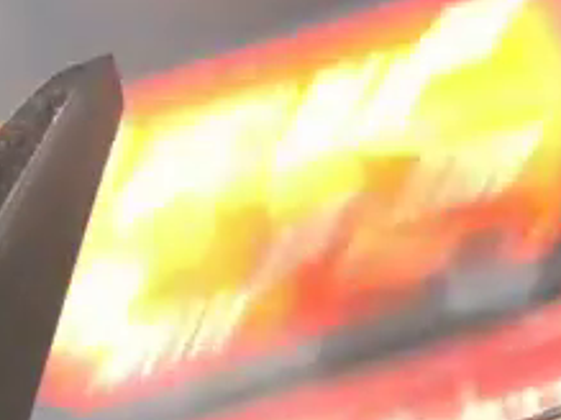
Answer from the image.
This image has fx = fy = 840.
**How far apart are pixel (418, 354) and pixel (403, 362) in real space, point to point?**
Roughly 0.6 cm.

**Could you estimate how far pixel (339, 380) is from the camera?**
That's 29.0 cm.

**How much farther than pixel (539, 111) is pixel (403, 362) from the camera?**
Roughly 9.5 cm.

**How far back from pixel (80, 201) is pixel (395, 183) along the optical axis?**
Approximately 9.0 cm.

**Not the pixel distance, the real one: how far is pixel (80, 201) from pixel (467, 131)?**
10.8 cm or so.

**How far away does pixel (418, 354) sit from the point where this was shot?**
Around 28.5 cm.

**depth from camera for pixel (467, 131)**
It's roughly 19.4 cm from the lens.

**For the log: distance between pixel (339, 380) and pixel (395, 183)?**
I get 10.7 cm.

